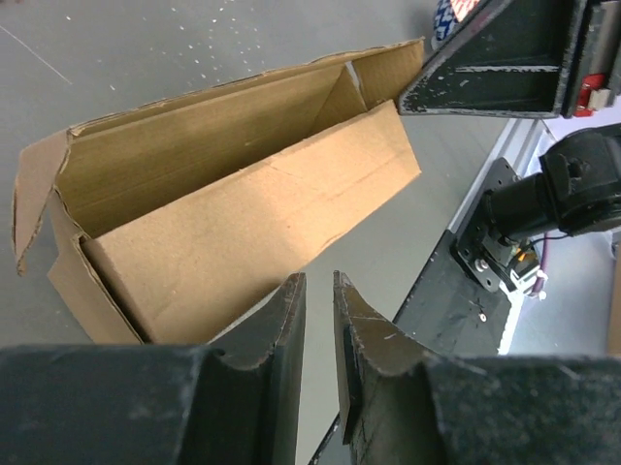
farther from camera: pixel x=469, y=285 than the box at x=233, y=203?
Yes
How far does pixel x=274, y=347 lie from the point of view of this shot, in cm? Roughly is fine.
Depth: 8 cm.
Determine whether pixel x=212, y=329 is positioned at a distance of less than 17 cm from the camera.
Yes
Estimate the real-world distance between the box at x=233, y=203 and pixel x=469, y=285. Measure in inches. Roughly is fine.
It's about 12 in.
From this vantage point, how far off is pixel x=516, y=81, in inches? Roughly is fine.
Somewhere near 8 in.
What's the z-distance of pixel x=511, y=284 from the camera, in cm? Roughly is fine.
41 cm, roughly.
